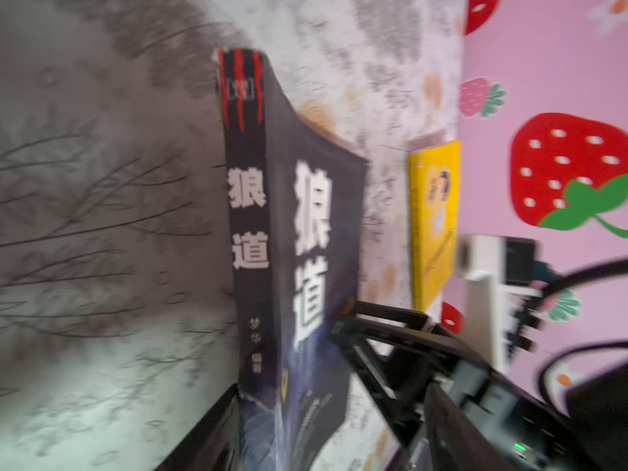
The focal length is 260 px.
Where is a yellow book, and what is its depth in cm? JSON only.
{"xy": [435, 164], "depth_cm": 31.7}
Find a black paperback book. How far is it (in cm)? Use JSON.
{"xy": [296, 180], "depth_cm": 10.4}
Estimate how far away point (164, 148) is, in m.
0.106
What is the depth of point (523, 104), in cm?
44.5
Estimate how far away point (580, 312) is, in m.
0.431
